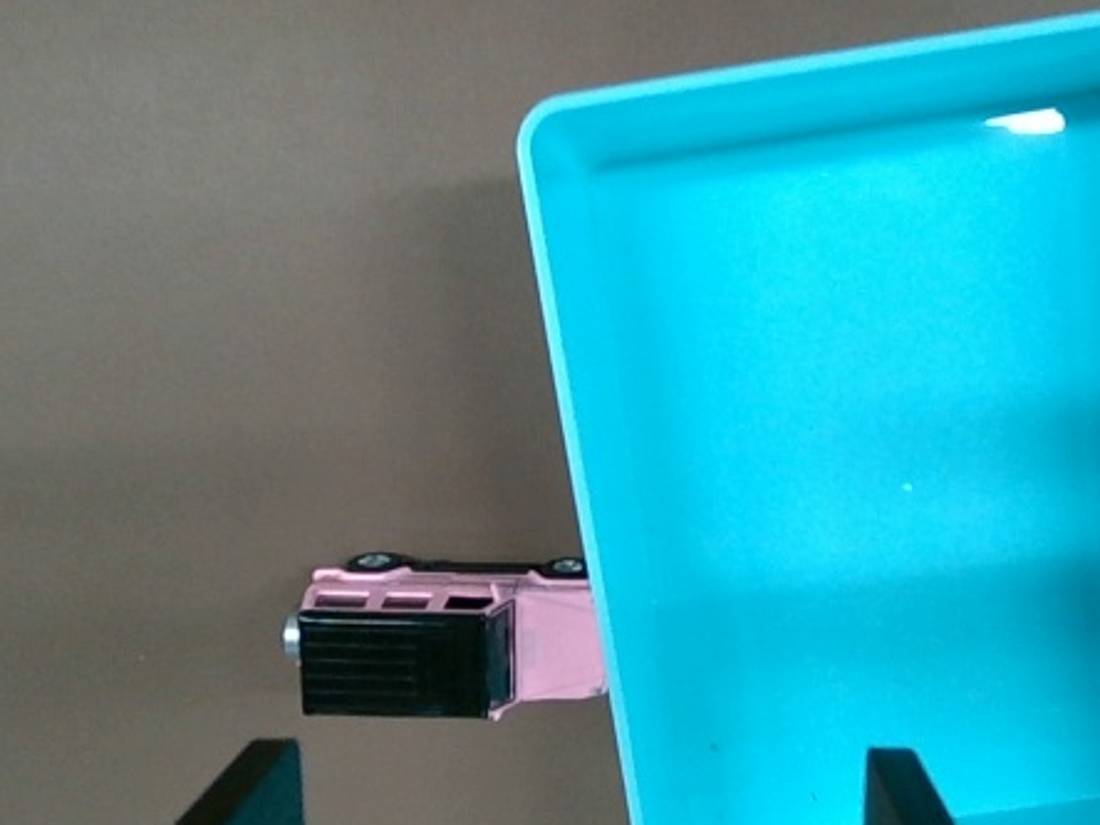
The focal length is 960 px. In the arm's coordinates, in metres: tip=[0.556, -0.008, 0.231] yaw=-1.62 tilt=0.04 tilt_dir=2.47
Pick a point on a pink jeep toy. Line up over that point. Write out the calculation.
Pink jeep toy: pixel (392, 635)
Where the gripper would land: (635, 482)
Error right in the picture ≈ -0.090 m
Error up in the picture ≈ -0.049 m
Picture right, in the arm's axes = (cos(yaw), sin(yaw)) = (cos(-1.62), sin(-1.62)) = (-0.049, -0.999)
Picture up, in the arm's axes = (-sin(yaw), cos(yaw)) = (0.999, -0.049)
Move = error right × picture right + error up × picture up = -0.090 × (-0.049, -0.999) + (-0.049) × (0.999, -0.049) = (-0.045, 0.092) m
Target = tip + move = (0.556, -0.008) + (-0.045, 0.092) = (0.511, 0.084) m
Length of the move = √((-0.045)² + 0.092²) = 0.102 m
Lined up before moving (within 0.02 m)? 0.102 ≥ 0.02, so no
